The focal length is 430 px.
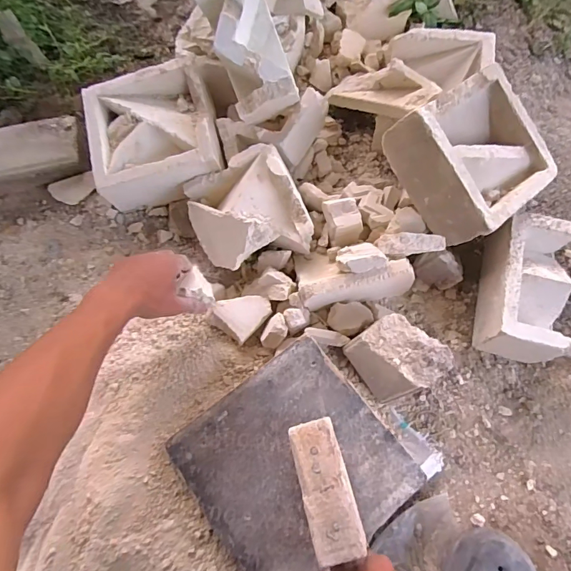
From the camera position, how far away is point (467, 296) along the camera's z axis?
0.70 m

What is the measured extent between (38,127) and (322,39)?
551 mm

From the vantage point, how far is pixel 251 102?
0.66 metres

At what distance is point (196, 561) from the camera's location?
0.52 meters

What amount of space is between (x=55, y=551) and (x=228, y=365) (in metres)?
0.30

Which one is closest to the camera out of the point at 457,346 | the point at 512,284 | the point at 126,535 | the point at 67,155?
the point at 126,535

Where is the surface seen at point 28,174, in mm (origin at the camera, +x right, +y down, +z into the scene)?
(-438, -189, 748)

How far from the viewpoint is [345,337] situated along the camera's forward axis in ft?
2.08

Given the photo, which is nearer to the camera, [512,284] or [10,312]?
[512,284]

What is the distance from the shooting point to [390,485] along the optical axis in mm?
522

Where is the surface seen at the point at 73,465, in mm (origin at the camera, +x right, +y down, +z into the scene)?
(-268, 229, 544)

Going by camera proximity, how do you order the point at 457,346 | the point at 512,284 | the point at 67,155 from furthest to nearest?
the point at 67,155
the point at 457,346
the point at 512,284

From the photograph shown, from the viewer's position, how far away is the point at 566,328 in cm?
65.4

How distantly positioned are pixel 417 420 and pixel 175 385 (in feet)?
1.16

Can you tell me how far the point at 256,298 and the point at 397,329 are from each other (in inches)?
8.46

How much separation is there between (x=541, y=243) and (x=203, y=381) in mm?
566

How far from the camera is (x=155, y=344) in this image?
0.63m

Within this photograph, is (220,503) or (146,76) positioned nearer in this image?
(220,503)

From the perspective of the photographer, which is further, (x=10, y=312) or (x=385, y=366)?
(x=10, y=312)

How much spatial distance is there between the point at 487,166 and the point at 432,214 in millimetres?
99

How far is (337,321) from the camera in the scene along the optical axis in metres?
0.64

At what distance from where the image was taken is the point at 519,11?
0.87m

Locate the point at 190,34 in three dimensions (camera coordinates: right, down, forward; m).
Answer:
(-0.165, -0.435, 0.759)
